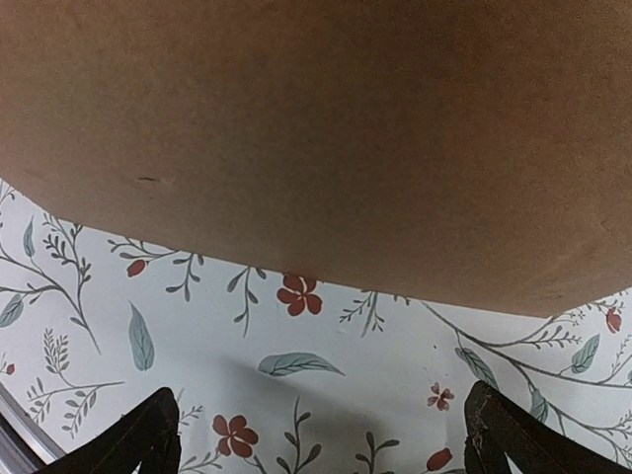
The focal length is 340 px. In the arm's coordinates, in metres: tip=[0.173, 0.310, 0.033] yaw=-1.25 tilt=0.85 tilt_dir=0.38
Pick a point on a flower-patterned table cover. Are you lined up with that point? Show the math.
Flower-patterned table cover: at (297, 374)
Where the gripper would land if lowered vertically: (325, 402)
Gap right in the picture ≈ -0.010 m
Gap up in the picture ≈ 0.011 m
Picture right, in the arm's axes = (cos(yaw), sin(yaw)) = (cos(-1.25), sin(-1.25)) = (0.315, -0.949)
Picture up, in the arm's axes = (-sin(yaw), cos(yaw)) = (0.949, 0.315)
Move = gap right * picture right + gap up * picture up = -0.010 * (0.315, -0.949) + 0.011 * (0.949, 0.315) = (0.007, 0.013) m
New position = tip + move = (0.173, 0.310) + (0.007, 0.013) = (0.180, 0.323) m
Length of the move = sqrt(0.007^2 + 0.013^2) = 0.015 m
Lined up (within 0.02 m)? 0.015 < 0.02, so yes
